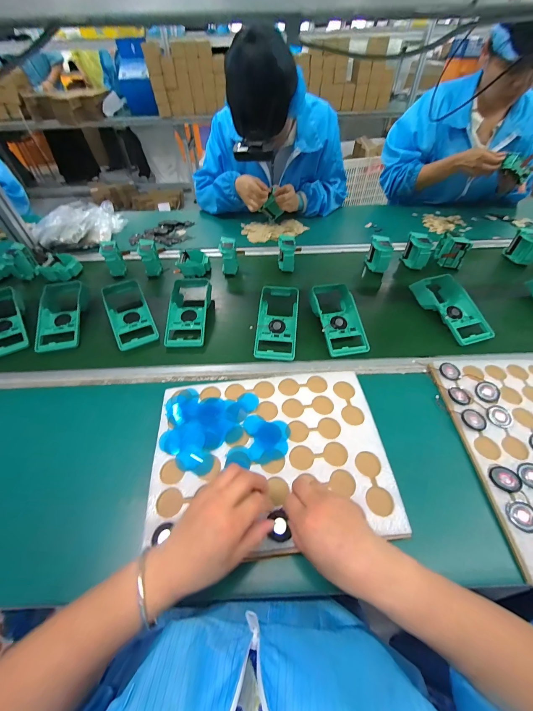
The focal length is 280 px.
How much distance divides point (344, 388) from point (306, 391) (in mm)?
64

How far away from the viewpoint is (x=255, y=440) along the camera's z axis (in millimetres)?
410

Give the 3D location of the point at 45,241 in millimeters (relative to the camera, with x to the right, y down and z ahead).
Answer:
(-667, -343, 849)

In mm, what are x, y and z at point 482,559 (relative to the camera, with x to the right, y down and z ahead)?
(275, 260, 360)

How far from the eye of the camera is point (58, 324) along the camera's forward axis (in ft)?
2.041

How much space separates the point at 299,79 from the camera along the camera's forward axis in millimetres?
698

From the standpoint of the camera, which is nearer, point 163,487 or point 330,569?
point 330,569

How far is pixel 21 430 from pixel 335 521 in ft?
2.058

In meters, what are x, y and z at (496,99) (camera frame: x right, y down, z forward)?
(0.660, -0.736, 0.810)

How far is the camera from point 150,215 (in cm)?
106.2

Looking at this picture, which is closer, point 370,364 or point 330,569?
point 330,569

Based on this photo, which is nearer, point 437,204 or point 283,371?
point 283,371

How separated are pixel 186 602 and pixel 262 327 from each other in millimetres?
441

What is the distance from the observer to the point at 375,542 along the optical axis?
27.6cm

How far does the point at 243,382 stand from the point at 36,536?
0.566m

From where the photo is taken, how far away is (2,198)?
74.3cm

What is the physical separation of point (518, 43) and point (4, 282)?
146.1cm

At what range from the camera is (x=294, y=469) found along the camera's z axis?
15.21 inches

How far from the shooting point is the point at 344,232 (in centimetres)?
99.6

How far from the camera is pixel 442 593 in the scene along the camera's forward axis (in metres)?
0.249

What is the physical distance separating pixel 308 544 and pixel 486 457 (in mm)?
320

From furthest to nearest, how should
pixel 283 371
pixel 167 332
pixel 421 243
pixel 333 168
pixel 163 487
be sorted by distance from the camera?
pixel 333 168, pixel 421 243, pixel 167 332, pixel 283 371, pixel 163 487

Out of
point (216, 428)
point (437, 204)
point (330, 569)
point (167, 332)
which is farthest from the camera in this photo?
point (437, 204)
